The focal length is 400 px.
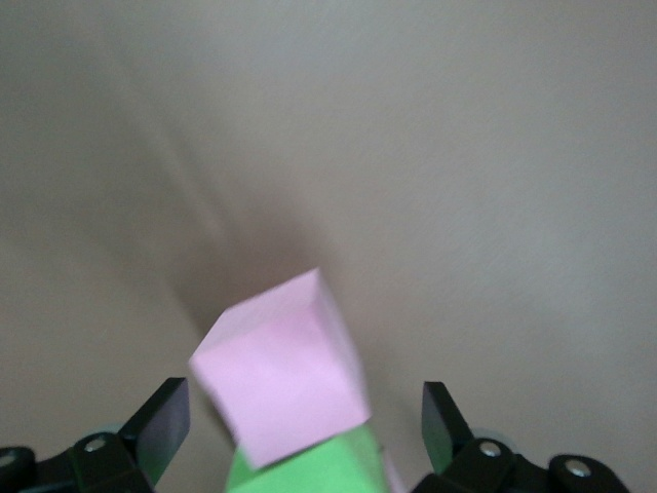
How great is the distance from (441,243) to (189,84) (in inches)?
6.24

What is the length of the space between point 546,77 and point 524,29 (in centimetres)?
2.7

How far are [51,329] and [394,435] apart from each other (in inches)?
8.36

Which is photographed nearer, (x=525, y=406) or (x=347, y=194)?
(x=347, y=194)

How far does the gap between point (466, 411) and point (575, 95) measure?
0.623 ft

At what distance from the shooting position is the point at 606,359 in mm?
239

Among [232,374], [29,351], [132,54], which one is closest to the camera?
[232,374]

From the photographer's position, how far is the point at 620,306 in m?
0.23

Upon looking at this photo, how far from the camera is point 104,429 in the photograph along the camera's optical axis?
0.23 meters

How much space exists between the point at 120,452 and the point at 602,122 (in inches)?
10.15

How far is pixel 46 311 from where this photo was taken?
8.84 inches

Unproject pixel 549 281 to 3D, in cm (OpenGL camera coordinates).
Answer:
(12.6, -1.8, -22.8)

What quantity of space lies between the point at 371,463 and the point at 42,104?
249 millimetres

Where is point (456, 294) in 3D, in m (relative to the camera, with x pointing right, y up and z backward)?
(0.071, -0.025, -0.228)

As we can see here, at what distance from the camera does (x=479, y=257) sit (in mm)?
224

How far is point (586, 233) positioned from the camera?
0.733 feet

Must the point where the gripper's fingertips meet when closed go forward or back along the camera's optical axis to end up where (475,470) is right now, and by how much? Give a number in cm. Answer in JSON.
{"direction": "back", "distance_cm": 6.9}

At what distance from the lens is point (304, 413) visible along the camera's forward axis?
0.17 meters

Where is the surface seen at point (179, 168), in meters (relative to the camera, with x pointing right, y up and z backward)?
(-0.081, 0.044, -0.212)

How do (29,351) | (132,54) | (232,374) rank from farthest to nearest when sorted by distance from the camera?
(29,351) → (132,54) → (232,374)

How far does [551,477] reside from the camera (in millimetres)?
98

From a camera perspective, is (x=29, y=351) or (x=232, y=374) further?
(x=29, y=351)

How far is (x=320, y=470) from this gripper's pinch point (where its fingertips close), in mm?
33

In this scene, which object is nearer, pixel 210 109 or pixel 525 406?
pixel 210 109

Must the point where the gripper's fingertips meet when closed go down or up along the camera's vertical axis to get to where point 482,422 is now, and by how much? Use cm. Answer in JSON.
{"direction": "down", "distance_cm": 4.4}

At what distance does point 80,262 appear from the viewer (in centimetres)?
22.0

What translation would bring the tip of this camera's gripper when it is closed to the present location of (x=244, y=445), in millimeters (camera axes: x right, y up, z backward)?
(-26, -20, -3)
